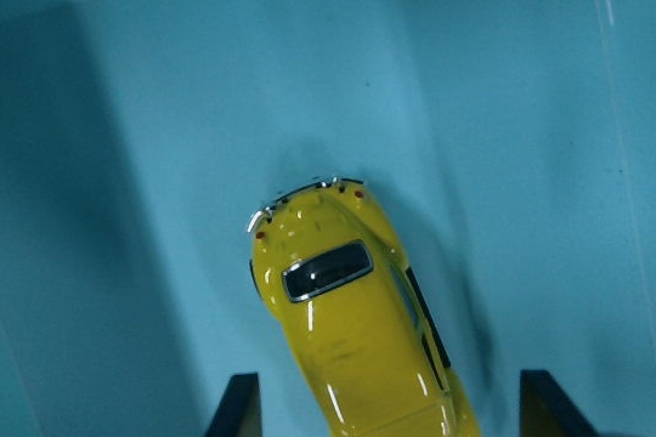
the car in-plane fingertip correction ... left: 1.5 centimeters, up: 3.5 centimeters
